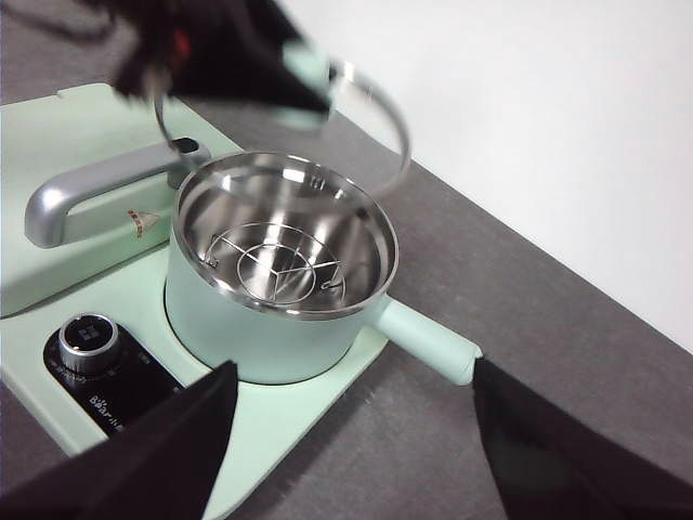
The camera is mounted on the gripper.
pixel 257,46 camera depth (mm) = 243
range to the lid at 368,105 (mm) = 729
pixel 174,37 z-depth (mm) = 240
lens-to-pixel 181,23 distance (mm) = 235
depth reading for pixel 169,55 (mm) = 247
est. distance the lid at 368,105 to pixel 169,55 (mm) = 511
